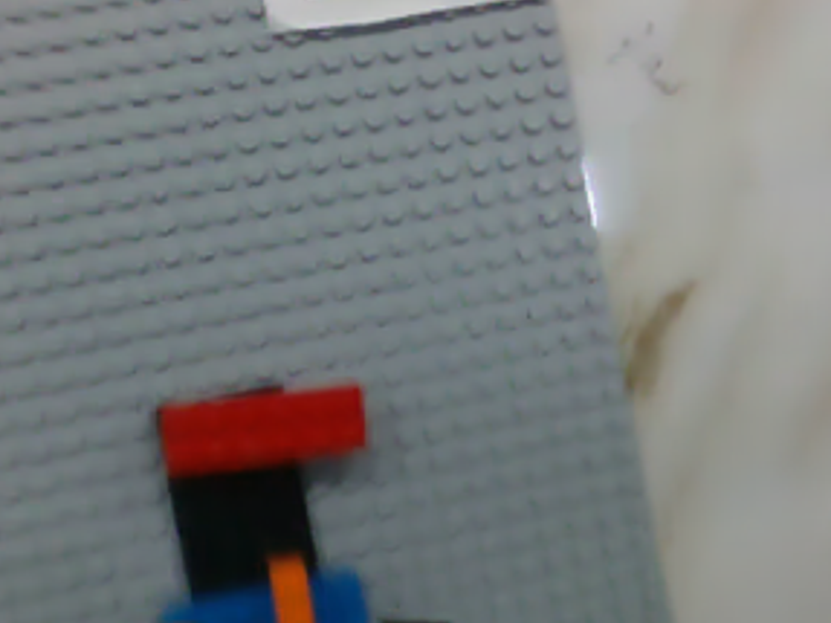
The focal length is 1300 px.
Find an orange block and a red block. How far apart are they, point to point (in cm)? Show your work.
Orange block: at (285, 569), depth ~ 30.7 cm
Red block: at (259, 430), depth ~ 30.8 cm
Offset across the image ~ 3.3 cm
Depth offset = 30.8 - 30.7 = 0.1 cm
Straight-line distance = sqrt(offset across the image**2 + depth offset**2) = sqrt(3.3**2 + 0.1**2) = 3.3 cm
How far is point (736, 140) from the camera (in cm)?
34.3
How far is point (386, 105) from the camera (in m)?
0.327
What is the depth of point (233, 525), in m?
0.318
